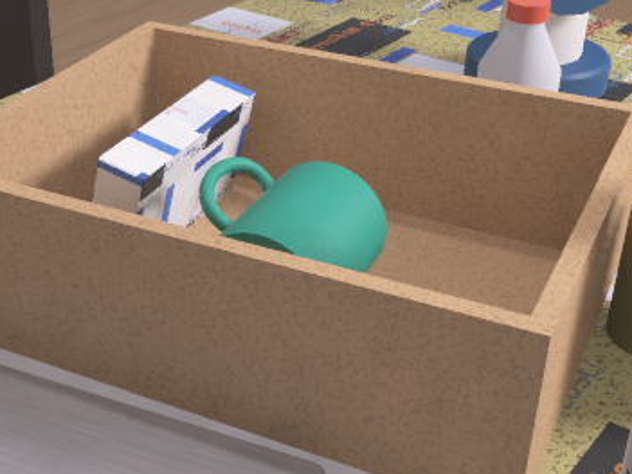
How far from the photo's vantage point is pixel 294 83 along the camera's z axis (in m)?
0.85

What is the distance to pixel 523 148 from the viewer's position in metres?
0.80

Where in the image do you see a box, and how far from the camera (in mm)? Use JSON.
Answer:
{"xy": [177, 155], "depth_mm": 745}

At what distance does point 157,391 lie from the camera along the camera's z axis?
650 mm

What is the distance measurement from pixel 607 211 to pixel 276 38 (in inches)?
25.59

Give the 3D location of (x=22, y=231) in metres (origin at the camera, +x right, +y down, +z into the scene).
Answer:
(-0.175, -0.003, 0.635)

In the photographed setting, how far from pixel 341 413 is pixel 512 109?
296 millimetres

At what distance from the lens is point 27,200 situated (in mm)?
622

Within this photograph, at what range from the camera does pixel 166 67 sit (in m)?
0.89

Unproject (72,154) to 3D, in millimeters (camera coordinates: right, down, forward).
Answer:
(-184, -63, 809)

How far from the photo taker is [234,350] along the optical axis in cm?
60.9

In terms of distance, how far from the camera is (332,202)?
2.299ft

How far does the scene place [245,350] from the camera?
60.6 centimetres
